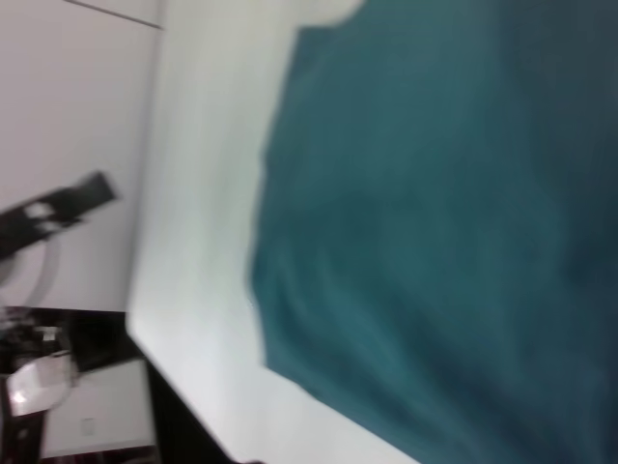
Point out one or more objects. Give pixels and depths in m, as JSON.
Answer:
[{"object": "shirt", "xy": [435, 243], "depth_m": 0.293}]

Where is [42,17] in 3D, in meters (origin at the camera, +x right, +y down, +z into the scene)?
(-0.336, -0.268, 0.730)

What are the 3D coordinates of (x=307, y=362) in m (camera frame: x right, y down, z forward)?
(-0.005, 0.085, 0.387)

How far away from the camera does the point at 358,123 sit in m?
0.358

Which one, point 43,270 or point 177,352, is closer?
point 177,352

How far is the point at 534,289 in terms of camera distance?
9.35 inches

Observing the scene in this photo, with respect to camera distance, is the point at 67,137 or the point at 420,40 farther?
the point at 67,137

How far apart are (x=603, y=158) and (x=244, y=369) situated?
13.54 inches

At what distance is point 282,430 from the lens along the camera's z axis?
424 millimetres

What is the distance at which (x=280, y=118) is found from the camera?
442 mm

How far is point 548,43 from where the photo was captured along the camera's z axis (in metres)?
0.244

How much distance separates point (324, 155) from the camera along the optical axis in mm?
386

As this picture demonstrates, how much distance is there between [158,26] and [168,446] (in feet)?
1.827

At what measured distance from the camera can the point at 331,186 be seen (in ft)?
1.235

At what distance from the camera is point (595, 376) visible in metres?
0.211

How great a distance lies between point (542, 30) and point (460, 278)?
0.114 meters

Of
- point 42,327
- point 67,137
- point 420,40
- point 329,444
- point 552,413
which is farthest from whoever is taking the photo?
point 42,327

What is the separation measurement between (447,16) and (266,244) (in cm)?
21.5
